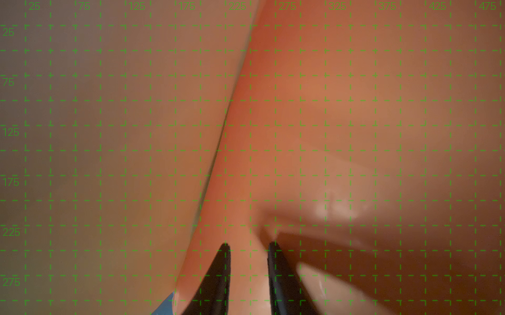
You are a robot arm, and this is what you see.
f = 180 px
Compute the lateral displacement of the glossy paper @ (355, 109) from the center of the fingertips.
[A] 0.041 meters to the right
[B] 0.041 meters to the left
[A]
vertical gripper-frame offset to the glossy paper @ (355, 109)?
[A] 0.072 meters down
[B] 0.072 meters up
[B]
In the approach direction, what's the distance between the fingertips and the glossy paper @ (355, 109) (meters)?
0.007 meters
